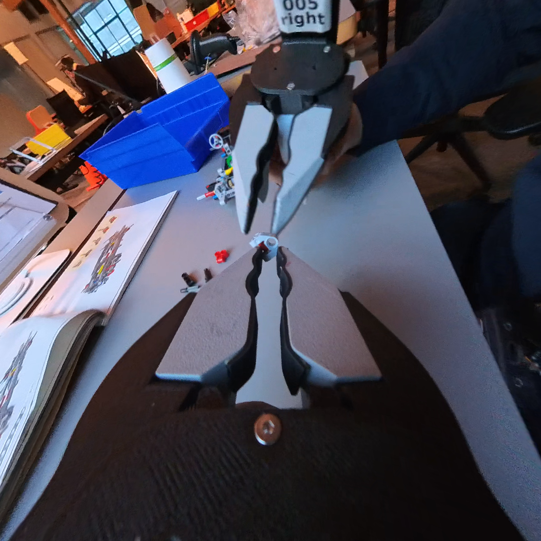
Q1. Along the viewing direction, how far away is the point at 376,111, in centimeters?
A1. About 25.0 cm from the camera.

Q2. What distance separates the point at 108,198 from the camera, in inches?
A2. 23.4 in from the camera.

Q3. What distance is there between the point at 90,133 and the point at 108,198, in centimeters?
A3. Close to 179.6 cm.

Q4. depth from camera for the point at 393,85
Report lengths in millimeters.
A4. The point at 393,85 sits about 241 mm away.

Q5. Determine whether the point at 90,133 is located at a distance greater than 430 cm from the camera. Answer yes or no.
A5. No

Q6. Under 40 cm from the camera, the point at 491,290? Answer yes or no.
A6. Yes

